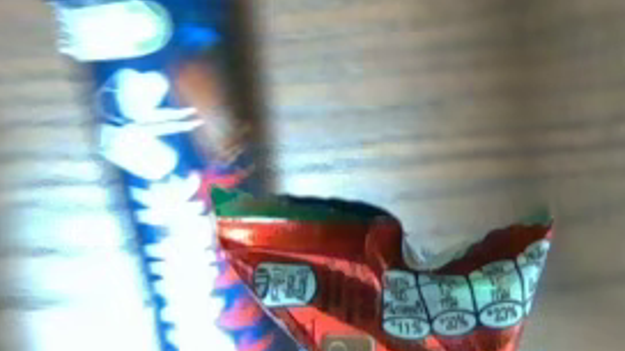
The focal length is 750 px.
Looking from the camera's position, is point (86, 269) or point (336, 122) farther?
point (86, 269)

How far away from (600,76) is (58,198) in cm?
12.5

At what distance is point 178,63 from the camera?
0.143m

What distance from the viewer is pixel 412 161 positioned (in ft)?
0.538

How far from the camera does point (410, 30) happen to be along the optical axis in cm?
15.4

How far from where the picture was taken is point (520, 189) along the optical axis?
0.533 feet

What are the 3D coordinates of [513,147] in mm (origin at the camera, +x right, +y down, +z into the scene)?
(44, -6, 160)

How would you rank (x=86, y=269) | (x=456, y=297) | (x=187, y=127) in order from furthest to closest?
(x=86, y=269) > (x=187, y=127) > (x=456, y=297)

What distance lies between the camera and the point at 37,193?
0.180 m

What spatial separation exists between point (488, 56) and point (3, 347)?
0.458 ft

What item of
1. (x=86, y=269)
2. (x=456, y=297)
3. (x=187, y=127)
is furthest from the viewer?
(x=86, y=269)

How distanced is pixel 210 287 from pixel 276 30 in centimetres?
5.5

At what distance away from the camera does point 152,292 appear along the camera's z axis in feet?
0.527

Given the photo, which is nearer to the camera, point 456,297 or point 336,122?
point 456,297

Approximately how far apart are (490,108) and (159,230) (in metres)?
0.073

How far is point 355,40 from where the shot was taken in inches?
6.15

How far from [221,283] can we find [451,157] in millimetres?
56

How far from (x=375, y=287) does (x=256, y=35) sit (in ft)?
0.300

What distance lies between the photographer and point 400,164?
0.540 ft

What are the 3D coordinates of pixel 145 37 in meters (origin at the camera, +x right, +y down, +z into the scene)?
(-0.030, -0.026, 0.142)

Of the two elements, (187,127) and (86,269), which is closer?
(187,127)

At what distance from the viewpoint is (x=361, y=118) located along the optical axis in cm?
16.2

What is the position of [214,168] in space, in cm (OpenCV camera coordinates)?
(-1.9, -0.2, 15.0)
